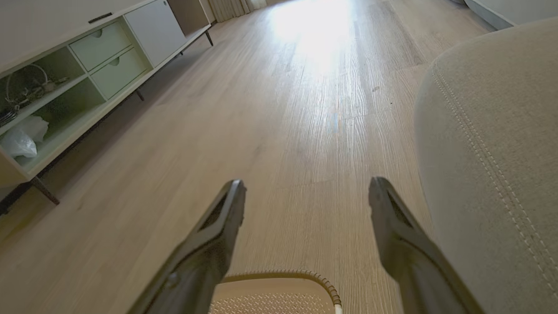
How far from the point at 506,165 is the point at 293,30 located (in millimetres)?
2101

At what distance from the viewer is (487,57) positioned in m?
0.363

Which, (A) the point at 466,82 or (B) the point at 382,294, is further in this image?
(B) the point at 382,294

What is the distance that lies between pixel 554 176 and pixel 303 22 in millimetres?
2243

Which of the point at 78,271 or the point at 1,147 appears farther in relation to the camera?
the point at 1,147

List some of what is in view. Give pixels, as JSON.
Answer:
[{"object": "low TV cabinet", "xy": [67, 88]}]

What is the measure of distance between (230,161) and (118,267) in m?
0.429

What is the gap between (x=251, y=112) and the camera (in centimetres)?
131.4

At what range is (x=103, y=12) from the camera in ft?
6.451

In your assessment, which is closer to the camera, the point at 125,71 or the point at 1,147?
the point at 1,147

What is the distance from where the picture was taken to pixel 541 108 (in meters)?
0.261

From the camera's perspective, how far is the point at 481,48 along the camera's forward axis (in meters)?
0.382

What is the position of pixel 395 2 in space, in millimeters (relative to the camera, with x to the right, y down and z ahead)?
(742, -984, 1869)

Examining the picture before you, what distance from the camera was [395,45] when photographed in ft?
4.442

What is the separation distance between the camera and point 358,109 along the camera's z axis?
1.043m

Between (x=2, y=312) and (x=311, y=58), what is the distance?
4.816ft

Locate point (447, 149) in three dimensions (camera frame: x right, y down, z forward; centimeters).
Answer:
(20.4, -0.8, 36.0)

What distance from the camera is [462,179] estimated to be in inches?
12.46
